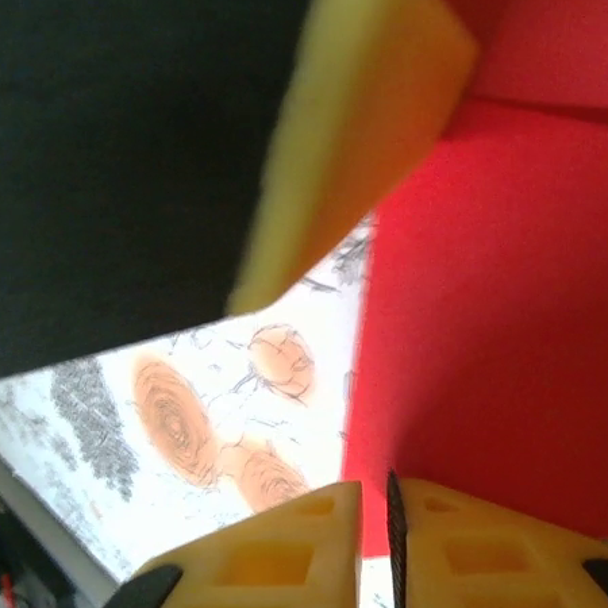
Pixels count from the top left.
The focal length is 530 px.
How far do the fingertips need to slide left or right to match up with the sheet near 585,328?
2.6 cm to the right.

